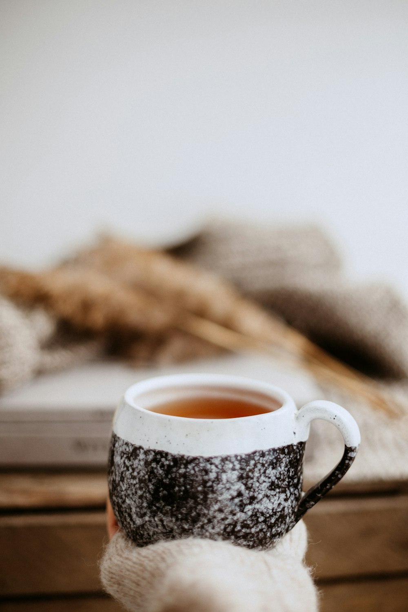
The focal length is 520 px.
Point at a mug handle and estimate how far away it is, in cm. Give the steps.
Location: (349, 452)
Edges: (298, 519), (333, 402)
Size in the image = sqrt((333 - 298)^2 + (519 - 402)^2) = 122 px
Real size ≈ 5.8 cm
Depth = focal length * real size / size in the image = 520 * 5.8 / 122 = 24.7 cm
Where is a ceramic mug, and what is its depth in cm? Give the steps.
Location: (216, 462)
Edges: (110, 469), (356, 451)
Size in the image = sqrt((356 - 110)^2 + (469 - 451)^2) = 247 px
Real size ≈ 11.0 cm
Depth = focal length * real size / size in the image = 520 * 11.0 / 247 = 23.2 cm
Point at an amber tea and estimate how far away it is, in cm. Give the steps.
Location: (213, 408)
Edges: (149, 408), (280, 406)
Size in the image = sqrt((280 - 149)^2 + (408 - 406)^2) = 131 px
Real size ≈ 7.3 cm
Depth = focal length * real size / size in the image = 520 * 7.3 / 131 = 29.0 cm
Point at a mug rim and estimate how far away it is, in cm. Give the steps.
Location: (207, 382)
Edges: (127, 389), (291, 398)
Size in the image = sqrt((291 - 127)^2 + (398 - 389)^2) = 164 px
Real size ≈ 8.9 cm
Depth = focal length * real size / size in the image = 520 * 8.9 / 164 = 28.2 cm
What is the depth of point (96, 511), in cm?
35.5
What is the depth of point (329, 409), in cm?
24.5
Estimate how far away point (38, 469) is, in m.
0.381
